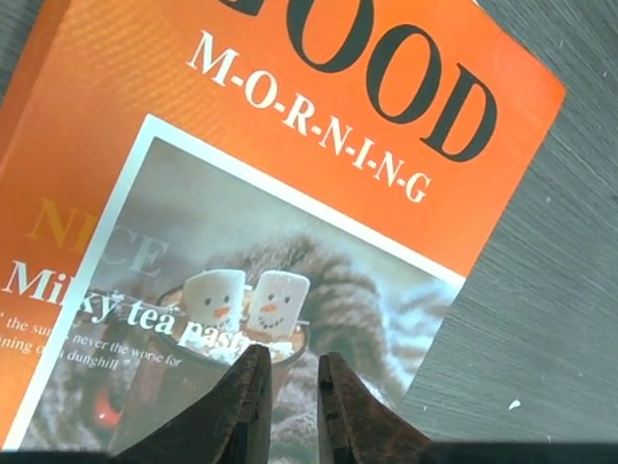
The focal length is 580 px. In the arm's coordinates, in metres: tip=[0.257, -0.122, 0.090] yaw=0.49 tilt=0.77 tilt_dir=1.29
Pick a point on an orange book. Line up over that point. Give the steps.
Orange book: at (270, 126)
Where the gripper would land: (210, 303)
Error right in the image ≈ 0.021 m
Error up in the image ≈ 0.054 m
Image right, in the arm's axes = (cos(yaw), sin(yaw)) = (cos(0.49), sin(0.49)) = (0.882, 0.471)
Image up, in the arm's axes = (-sin(yaw), cos(yaw)) = (-0.471, 0.882)
Move = error right × image right + error up × image up = 0.021 × (0.882, 0.471) + 0.054 × (-0.471, 0.882) = (-0.007, 0.058) m
New position = tip + move = (0.257, -0.122) + (-0.007, 0.058) = (0.250, -0.064) m
Distance to move = √((-0.007)² + 0.058²) = 0.058 m
Lined up to begin with (within 0.02 m)? 0.058 ≥ 0.02, so no
